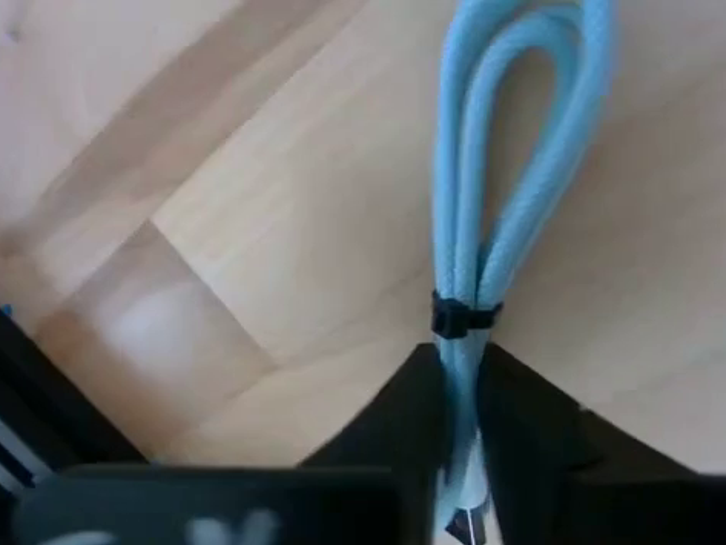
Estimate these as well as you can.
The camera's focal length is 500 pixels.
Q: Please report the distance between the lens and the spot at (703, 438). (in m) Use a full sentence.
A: From the lens, the spot at (703, 438) is about 0.091 m away.
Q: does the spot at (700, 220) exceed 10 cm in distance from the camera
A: no
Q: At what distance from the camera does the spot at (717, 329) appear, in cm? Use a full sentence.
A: The camera is separated from the spot at (717, 329) by 8.3 cm.
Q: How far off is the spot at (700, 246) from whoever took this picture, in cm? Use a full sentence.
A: Seen from the camera, the spot at (700, 246) lies at a depth of 7.9 cm.
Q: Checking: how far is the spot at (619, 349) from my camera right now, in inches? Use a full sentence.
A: The distance from the camera to the spot at (619, 349) is 3.4 in.
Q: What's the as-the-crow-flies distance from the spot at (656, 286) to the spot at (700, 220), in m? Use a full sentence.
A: As the crow flies, the spot at (656, 286) to the spot at (700, 220) is 0.013 m.
